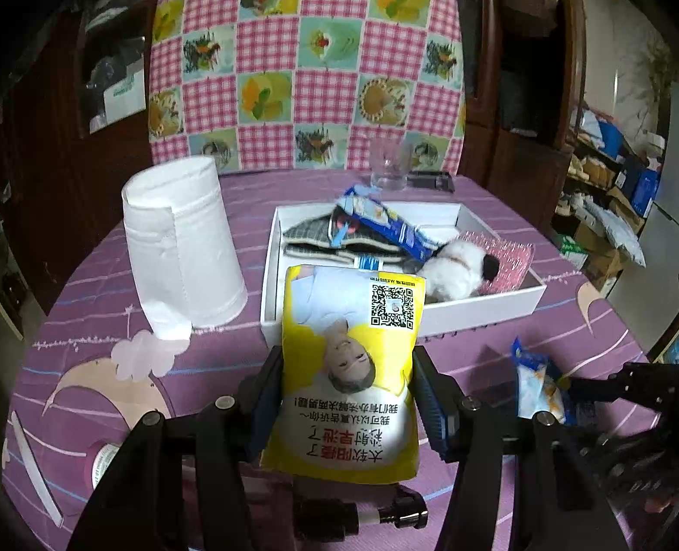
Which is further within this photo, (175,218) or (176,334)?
(176,334)

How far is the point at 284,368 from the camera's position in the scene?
0.336ft

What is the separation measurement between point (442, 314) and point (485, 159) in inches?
24.48

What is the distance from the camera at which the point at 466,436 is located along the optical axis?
63 millimetres

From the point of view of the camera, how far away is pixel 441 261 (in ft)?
0.716

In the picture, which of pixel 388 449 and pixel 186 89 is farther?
pixel 186 89

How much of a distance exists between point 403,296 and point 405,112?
1.759ft

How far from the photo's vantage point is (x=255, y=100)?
0.444 m

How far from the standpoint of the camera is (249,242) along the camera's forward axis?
338 mm

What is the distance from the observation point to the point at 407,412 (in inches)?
3.74

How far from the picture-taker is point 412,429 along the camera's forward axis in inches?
3.63

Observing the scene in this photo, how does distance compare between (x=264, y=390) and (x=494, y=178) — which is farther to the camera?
(x=494, y=178)

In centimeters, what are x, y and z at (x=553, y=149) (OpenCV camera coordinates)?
(66.8, -40.5, 56.5)

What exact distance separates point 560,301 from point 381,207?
0.263m

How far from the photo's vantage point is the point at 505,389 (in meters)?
0.172

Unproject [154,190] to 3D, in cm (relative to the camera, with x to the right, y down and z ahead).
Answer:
(-12.4, -5.7, 14.0)

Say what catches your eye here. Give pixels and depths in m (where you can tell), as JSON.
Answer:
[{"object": "clear glass", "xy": [387, 165]}, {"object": "grey folded cloth", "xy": [315, 234], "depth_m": 0.283}, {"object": "white box", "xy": [484, 315], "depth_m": 0.213}, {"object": "paper roll", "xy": [181, 248], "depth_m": 0.170}, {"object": "yellow pack", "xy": [348, 373], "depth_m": 0.096}, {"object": "pink packet", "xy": [506, 261], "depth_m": 0.236}]

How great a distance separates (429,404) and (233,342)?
0.180 m
